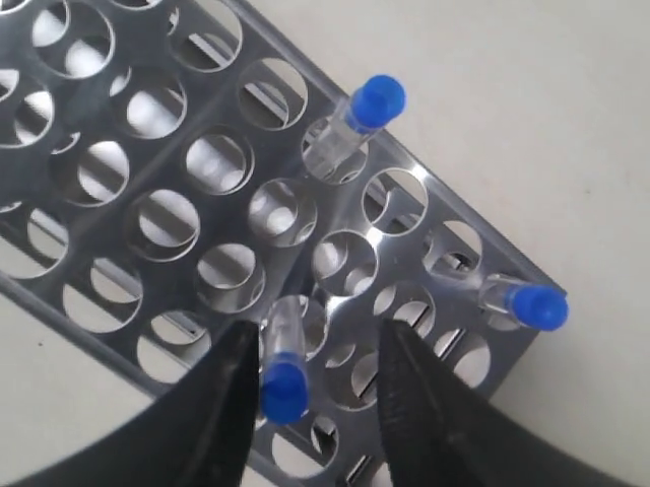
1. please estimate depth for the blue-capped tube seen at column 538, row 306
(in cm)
Approx. 14.3 cm
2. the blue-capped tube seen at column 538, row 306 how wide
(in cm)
Approx. 1.2 cm
